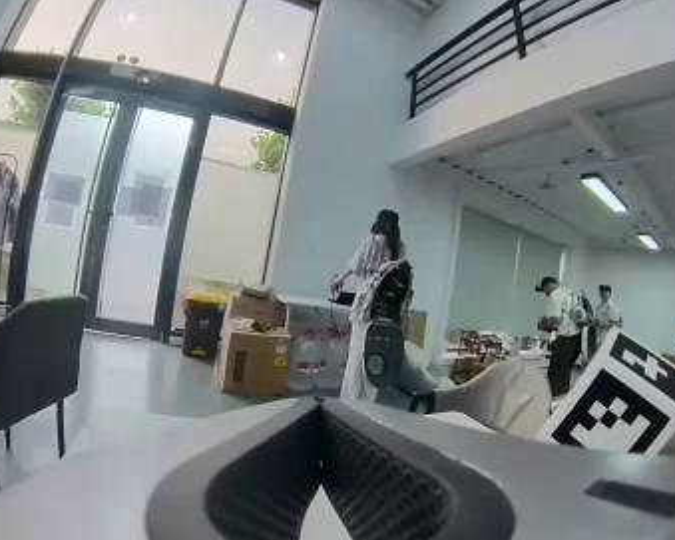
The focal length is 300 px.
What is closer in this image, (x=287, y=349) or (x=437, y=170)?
(x=287, y=349)

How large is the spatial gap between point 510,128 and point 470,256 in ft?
7.557

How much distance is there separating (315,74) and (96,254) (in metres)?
3.027

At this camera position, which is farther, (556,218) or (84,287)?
(556,218)

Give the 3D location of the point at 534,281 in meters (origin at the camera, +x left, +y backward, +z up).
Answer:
(-3.601, -5.032, -0.248)

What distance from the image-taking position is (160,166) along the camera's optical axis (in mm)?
2647

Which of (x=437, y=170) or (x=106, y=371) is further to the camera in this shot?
(x=437, y=170)

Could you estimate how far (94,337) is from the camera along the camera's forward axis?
7.724ft

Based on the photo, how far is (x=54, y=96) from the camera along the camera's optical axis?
202.1 cm

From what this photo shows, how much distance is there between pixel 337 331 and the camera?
2.672m

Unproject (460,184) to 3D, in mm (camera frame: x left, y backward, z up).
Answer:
(-1725, -3954, 1174)

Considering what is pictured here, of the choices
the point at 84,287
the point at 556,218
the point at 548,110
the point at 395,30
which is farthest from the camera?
the point at 556,218

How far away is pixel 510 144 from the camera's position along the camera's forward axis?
9.399 feet

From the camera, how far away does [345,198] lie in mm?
3234

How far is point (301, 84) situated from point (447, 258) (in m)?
2.836

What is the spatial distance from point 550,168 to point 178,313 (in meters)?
4.523

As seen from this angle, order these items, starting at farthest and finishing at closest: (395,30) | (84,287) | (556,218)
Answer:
(556,218) → (395,30) → (84,287)

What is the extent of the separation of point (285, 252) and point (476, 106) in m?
2.256

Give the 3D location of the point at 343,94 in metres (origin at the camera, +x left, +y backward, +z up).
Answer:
(-0.089, -3.158, 2.021)

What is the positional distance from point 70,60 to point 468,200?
5189 millimetres

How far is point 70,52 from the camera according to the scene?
6.653ft

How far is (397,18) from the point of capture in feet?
11.086

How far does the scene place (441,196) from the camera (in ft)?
12.484
